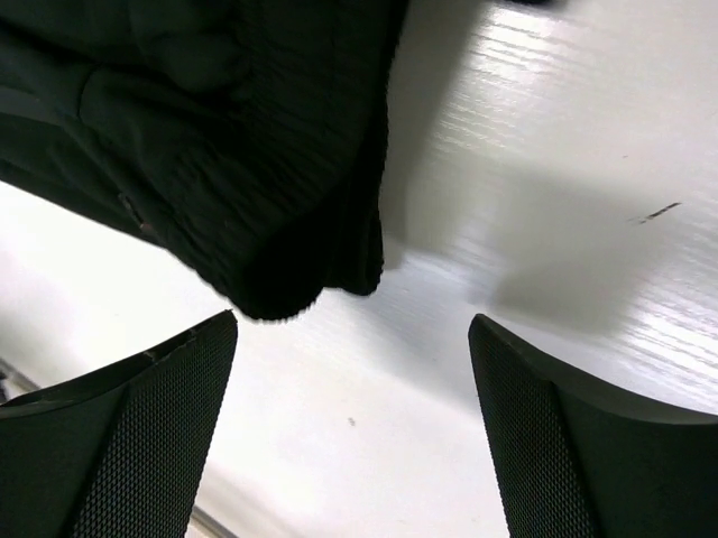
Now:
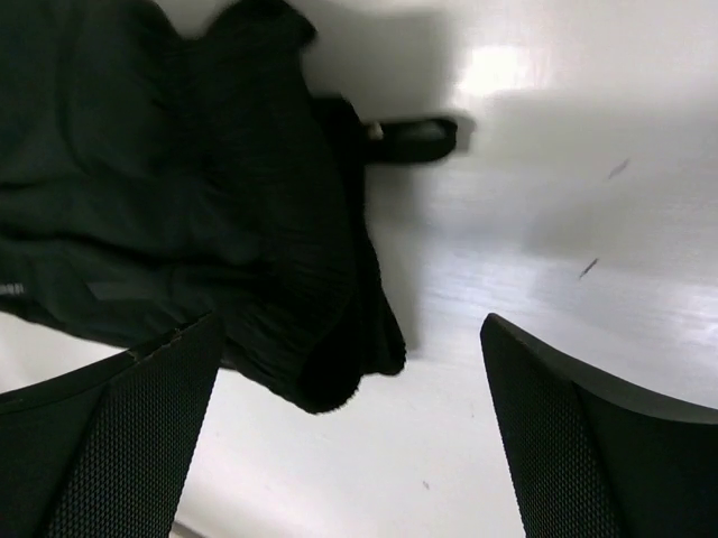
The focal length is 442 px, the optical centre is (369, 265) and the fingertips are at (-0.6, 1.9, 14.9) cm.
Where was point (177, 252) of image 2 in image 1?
[103, 53]
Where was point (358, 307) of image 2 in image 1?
[347, 187]
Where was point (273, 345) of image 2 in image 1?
[217, 212]
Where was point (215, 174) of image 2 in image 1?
out of view
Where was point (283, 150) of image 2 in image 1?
out of view
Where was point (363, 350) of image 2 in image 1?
[336, 250]
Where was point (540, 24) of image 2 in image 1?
out of view
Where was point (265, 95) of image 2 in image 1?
out of view
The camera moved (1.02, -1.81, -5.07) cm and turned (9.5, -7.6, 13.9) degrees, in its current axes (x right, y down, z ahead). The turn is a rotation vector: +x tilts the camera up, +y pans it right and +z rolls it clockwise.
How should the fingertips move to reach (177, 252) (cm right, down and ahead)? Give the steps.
Match in image 1: (103, 53)
Lens distortion: small
With the camera's turn undone = (103, 53) rotated by (-9.5, 7.6, -13.9) degrees = (159, 202)
Shift in y = 202 - 252 = -50 px
Pixels from centre = 202 - 265 = -63 px
Depth = (focal length * move down - pixels from centre * move ahead) / shift = (442 * (-1.81) - (-63) * (-5.07)) / (-50) = (-800.02 - 319.41) / (-50) = -1119.43 / (-50) = 22.4 cm
Right of the camera = (x - centre x) * depth / focal length = (177 - 369) * 22.4 / 442 = -9.7 cm
Down from the camera = (y - centre y) * depth / focal length = (252 - 265) * 22.4 / 442 = -0.7 cm
Offset = (right, down, depth) - fingertips = (-9.7, -0.7, 22.4) - (-0.6, 1.9, 14.9) = (-9.1, -2.6, 7.5) cm
If I closed now, would that point be between the fingertips? no
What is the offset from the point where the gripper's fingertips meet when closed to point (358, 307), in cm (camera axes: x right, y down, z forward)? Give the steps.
Match in image 1: (347, 187)
Lens distortion: small
With the camera's turn undone = (347, 187) rotated by (-9.5, 7.6, -13.9) degrees = (396, 261)
Shift in y = 261 - 307 = -46 px
Pixels from centre = 261 - 265 = -4 px
Depth = (focal length * move down - pixels from centre * move ahead) / shift = (442 * (-1.81) - (-4) * (-5.07)) / (-46) = (-800.02 - 20.28) / (-46) = -820.3 / (-46) = 17.8 cm
Right of the camera = (x - centre x) * depth / focal length = (358 - 369) * 17.8 / 442 = -0.4 cm
Down from the camera = (y - centre y) * depth / focal length = (307 - 265) * 17.8 / 442 = 1.7 cm
Offset = (right, down, depth) - fingertips = (-0.4, 1.7, 17.8) - (-0.6, 1.9, 14.9) = (0.2, -0.2, 2.9) cm
If I closed now, would that point be between the fingertips? no
